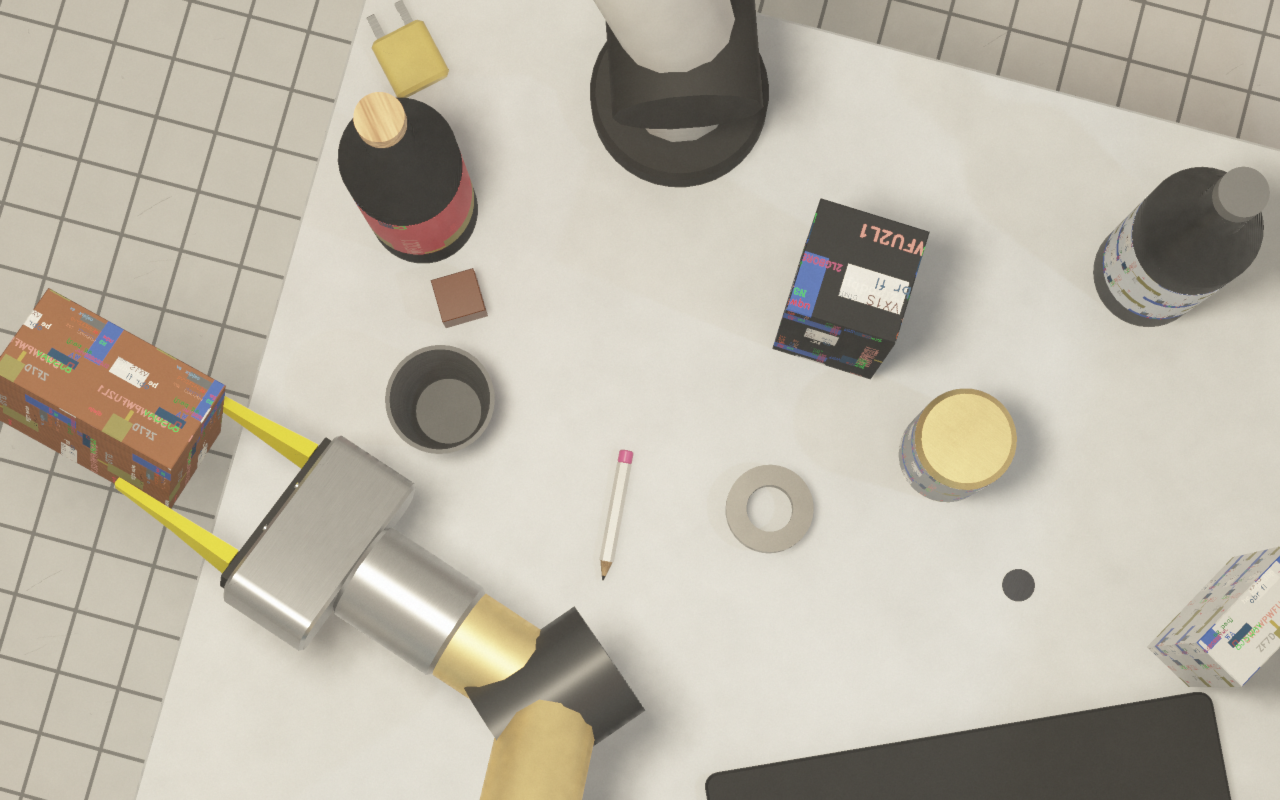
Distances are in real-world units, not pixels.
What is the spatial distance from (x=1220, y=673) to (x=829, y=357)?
33.4cm

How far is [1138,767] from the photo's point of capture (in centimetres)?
178.2

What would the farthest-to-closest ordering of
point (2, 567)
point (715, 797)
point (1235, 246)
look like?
point (2, 567)
point (715, 797)
point (1235, 246)

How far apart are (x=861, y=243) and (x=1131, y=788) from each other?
1.420ft

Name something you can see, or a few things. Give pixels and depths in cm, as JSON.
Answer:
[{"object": "box", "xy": [108, 398], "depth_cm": 159.8}, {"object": "pencil", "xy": [615, 510], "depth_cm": 180.6}]

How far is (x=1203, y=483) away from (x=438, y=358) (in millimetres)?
533

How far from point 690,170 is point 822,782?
16.79 inches

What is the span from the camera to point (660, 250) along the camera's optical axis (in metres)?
1.835

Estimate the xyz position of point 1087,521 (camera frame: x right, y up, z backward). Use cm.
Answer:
(30.8, -8.4, -181.2)

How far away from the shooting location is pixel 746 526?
5.887 ft

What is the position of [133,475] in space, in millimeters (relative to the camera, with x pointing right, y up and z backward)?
(-314, -47, -1629)

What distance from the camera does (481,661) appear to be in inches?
62.69

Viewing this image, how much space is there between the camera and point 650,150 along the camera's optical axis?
180.7 cm

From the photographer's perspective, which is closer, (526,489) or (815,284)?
(815,284)

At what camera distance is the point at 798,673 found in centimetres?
180.2

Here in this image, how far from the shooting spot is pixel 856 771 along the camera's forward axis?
5.849 ft

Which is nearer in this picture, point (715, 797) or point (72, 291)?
point (715, 797)

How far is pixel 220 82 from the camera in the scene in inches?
100.54
